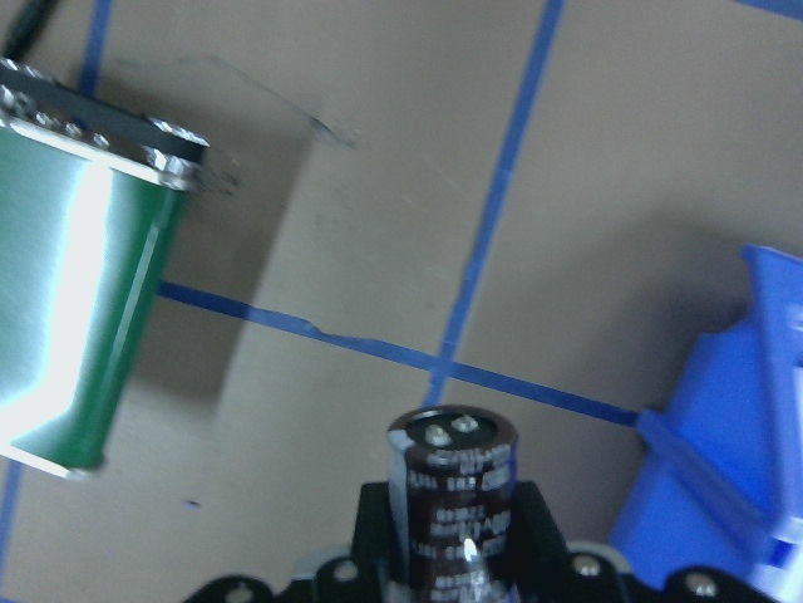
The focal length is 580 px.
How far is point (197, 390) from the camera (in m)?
0.348
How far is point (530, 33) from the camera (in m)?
0.309
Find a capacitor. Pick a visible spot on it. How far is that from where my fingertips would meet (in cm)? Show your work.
Where the fingertips would meet: pixel (448, 516), depth ≈ 16.0 cm
Capacitor: pixel (453, 452), depth ≈ 11.9 cm
Ahead = object depth - fingertip depth = 11.9 - 16.0 = -4.1 cm
Right of the fingertips ≈ -0.2 cm
Down from the fingertips ≈ -2.8 cm
Distance = √(ahead² + right² + down²) = √((-4.1)² + (-0.2)² + (-2.8)²) = 5.0 cm
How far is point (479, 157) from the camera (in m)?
0.321
